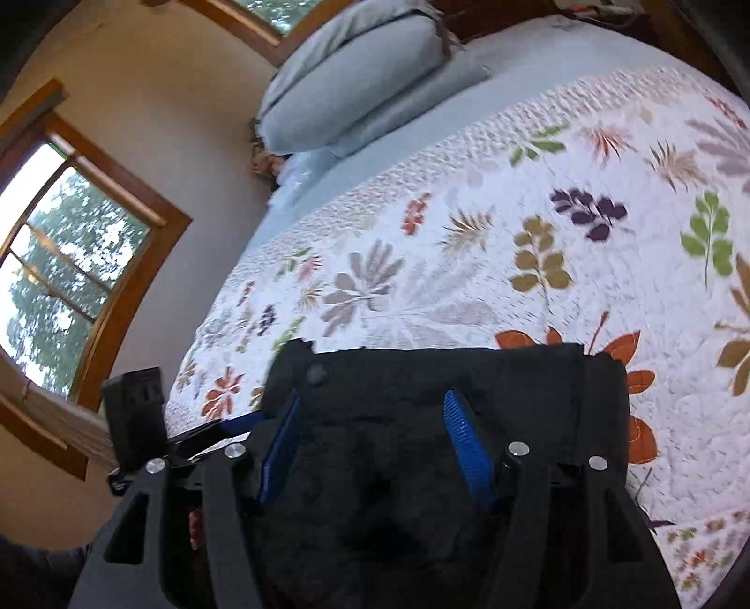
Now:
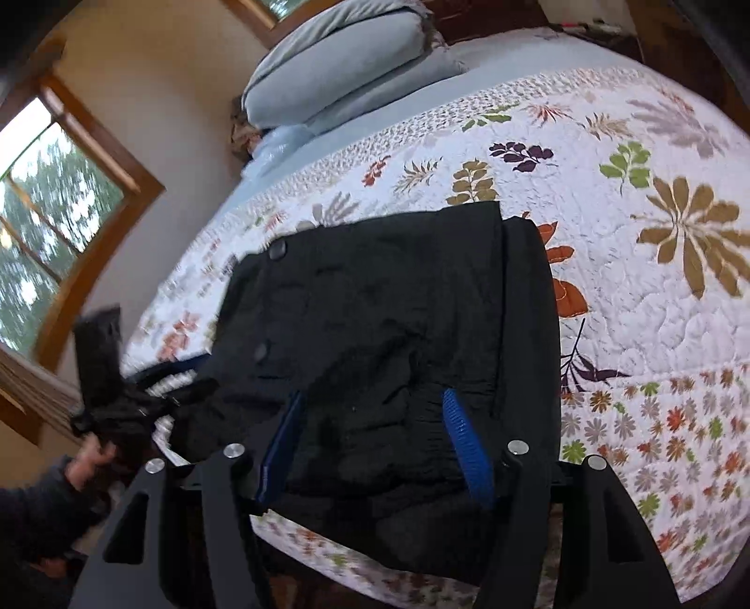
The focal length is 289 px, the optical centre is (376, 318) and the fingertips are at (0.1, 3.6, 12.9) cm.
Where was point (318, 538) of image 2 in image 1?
out of view
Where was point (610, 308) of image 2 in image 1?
[677, 456]
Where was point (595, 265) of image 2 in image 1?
[673, 400]
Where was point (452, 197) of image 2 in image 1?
[516, 277]
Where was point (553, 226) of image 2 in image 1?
[635, 337]
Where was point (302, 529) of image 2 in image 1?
out of view
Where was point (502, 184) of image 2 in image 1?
[575, 263]
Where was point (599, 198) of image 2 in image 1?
[683, 293]
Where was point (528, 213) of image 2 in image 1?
[608, 314]
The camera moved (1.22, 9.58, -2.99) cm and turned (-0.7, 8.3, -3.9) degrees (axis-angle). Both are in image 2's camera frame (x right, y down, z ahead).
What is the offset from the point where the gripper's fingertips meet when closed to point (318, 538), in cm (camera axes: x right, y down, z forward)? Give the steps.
Same point in image 1: out of view, so can't triangulate
Depth by eye ≈ 17.1 cm
Right of the camera ≈ -4.4 cm
Down from the camera ≈ 16.8 cm
From the fingertips = (right, down, depth) - fingertips = (-4.4, 16.8, 17.1) - (0.1, 3.6, 12.9) = (-4.5, 13.2, 4.2) cm
Between the fingers? no
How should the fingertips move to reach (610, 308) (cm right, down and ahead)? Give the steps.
Same point in image 1: (677, 456)
Lens distortion: too large to triangulate
Depth by eye ≈ 13.5 cm
Right of the camera ≈ 14.5 cm
Down from the camera ≈ -0.6 cm
From the fingertips = (right, down, depth) - fingertips = (14.5, -0.6, 13.5) - (0.1, 3.6, 12.9) = (14.4, -4.2, 0.6) cm
Between the fingers? no
